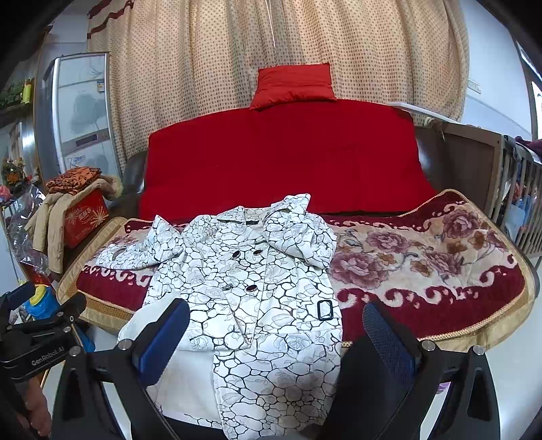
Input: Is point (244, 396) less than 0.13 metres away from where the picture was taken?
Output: No
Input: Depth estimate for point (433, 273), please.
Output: 38.3 centimetres
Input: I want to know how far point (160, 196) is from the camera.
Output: 88.0 centimetres
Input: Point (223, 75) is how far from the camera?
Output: 88.1 centimetres
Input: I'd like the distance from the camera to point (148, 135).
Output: 107.1 centimetres
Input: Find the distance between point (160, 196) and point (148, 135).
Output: 59.2 centimetres
